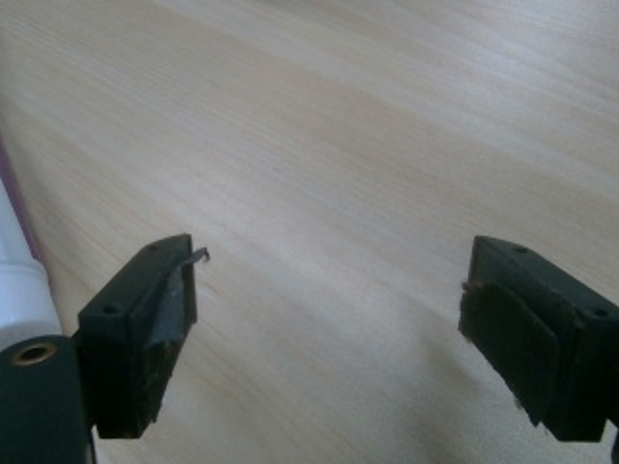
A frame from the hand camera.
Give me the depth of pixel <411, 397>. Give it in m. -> roughly 0.116 metres
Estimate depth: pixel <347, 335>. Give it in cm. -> roughly 12.4 centimetres
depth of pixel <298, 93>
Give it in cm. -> roughly 16.8 centimetres
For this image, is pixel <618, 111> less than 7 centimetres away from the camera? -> no
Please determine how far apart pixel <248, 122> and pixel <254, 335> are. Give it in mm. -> roughly 83 millimetres
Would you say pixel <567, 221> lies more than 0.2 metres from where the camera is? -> no
